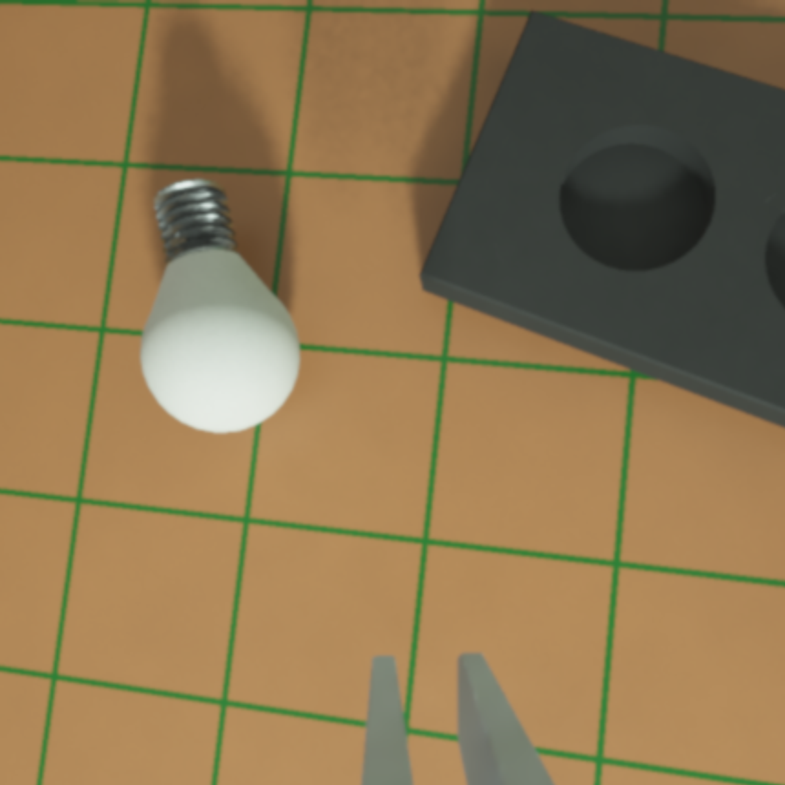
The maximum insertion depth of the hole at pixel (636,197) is 0.8cm.
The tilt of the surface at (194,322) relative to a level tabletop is 10 degrees.
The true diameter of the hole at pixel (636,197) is 2.7cm.
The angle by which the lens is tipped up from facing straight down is 10 degrees.
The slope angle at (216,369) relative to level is 26 degrees.
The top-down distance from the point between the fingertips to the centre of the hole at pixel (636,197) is 8.8cm.
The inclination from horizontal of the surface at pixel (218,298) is 33 degrees.
